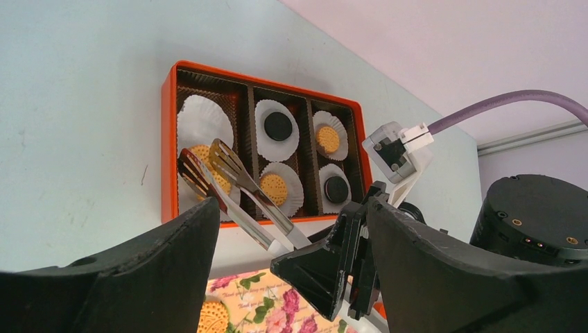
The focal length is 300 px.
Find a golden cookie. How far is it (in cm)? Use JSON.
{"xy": [274, 187], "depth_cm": 43.6}
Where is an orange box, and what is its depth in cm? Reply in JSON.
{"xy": [238, 89], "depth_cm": 42.1}
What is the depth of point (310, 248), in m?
0.260
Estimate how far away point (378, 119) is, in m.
0.642
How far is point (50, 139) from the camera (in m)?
0.307
